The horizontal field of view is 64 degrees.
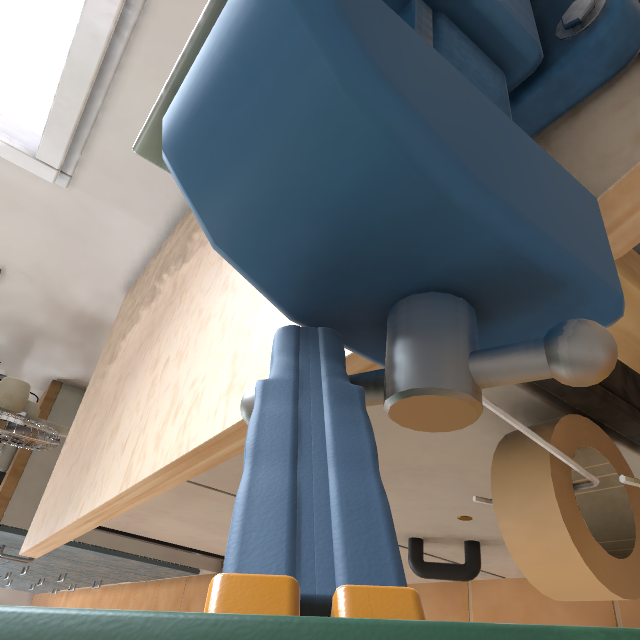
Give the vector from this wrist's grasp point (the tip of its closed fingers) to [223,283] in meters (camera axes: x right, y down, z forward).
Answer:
(-0.115, -0.055, 0.462)

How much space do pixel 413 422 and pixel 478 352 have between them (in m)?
0.028

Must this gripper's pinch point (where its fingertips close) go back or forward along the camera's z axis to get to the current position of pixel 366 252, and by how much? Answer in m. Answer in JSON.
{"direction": "back", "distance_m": 0.021}

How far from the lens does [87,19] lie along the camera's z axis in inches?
31.52

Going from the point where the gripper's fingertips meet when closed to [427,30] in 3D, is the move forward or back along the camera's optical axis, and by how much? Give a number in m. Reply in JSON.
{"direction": "forward", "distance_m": 0.032}

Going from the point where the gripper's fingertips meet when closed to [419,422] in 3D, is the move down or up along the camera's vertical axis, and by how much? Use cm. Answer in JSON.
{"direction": "down", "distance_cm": 2.0}

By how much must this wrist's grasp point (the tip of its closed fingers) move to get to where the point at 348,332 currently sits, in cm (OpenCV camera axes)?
(1.4, -0.5, 1.1)

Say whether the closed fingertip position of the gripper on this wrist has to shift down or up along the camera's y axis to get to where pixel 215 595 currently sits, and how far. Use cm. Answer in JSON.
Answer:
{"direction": "down", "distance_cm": 2.7}

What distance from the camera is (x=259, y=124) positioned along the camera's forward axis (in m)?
0.140

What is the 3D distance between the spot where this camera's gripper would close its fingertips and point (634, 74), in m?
0.189

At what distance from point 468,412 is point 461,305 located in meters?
0.032

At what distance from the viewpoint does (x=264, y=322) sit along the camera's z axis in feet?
1.500

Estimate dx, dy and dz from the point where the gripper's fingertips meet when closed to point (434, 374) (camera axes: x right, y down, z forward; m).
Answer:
(0.035, 0.005, -0.031)

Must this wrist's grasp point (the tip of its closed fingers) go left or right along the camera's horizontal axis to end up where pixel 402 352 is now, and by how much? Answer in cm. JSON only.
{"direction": "right", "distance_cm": 2.8}

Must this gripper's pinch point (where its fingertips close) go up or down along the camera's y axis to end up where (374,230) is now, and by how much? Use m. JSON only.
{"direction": "up", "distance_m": 0.034}

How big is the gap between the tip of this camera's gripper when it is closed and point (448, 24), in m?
0.151

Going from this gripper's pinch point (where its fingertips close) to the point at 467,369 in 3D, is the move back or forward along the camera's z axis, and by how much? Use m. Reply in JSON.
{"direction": "back", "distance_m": 0.027}

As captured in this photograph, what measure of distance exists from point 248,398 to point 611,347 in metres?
0.112

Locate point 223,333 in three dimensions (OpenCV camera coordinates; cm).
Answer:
(-10.3, 1.4, 54.3)

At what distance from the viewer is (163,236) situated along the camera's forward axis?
124.4 cm
